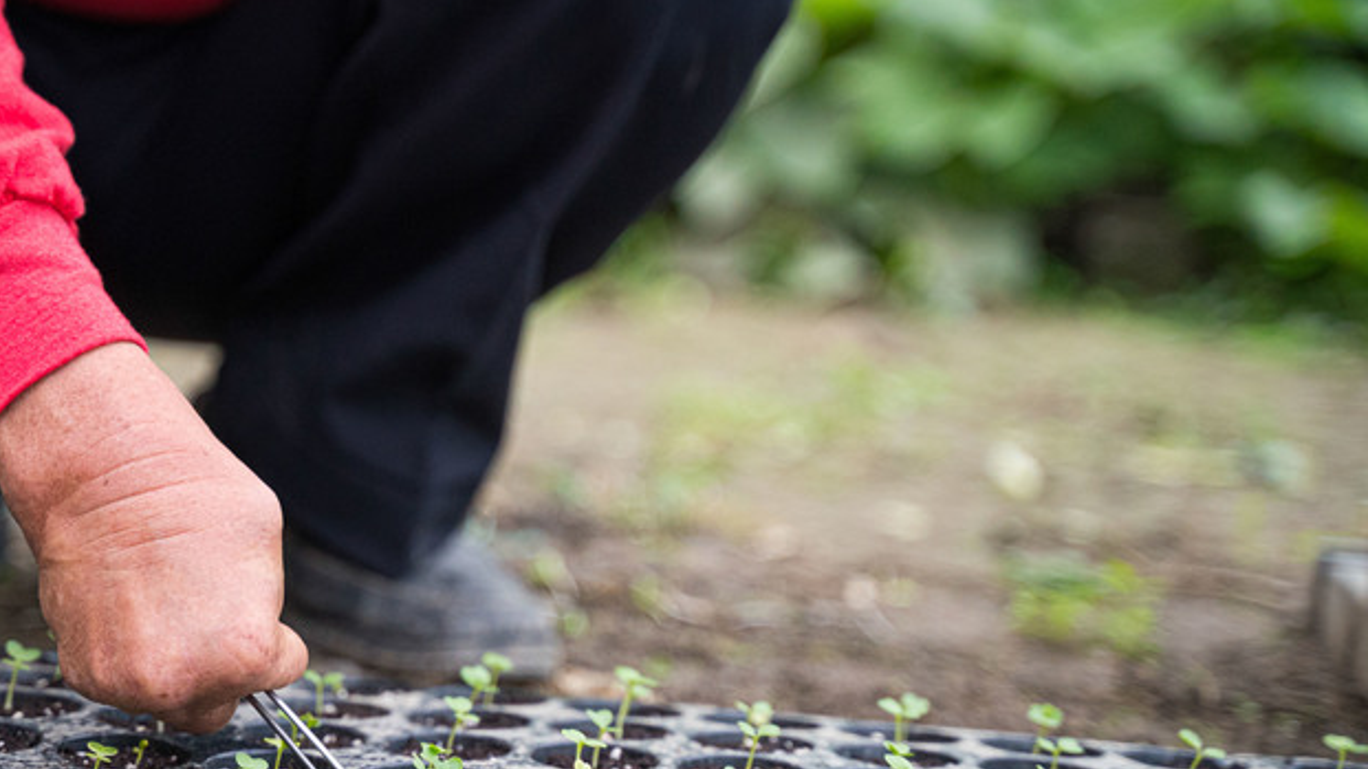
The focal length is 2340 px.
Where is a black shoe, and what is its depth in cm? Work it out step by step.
Pixel: (419, 613)
Opposite edges: (285, 596), (558, 633)
Apparent size = √((558 - 285)² + (633 - 596)²) = 275 px
Real size ≈ 14.3 cm
Depth = focal length · real size / apparent size = 2340 · 14.3 / 275 = 121.7 cm
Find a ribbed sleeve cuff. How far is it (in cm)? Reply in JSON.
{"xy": [3, 311], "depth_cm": 85.8}
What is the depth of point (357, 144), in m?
1.152
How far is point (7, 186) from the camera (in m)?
0.865
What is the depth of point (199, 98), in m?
1.147
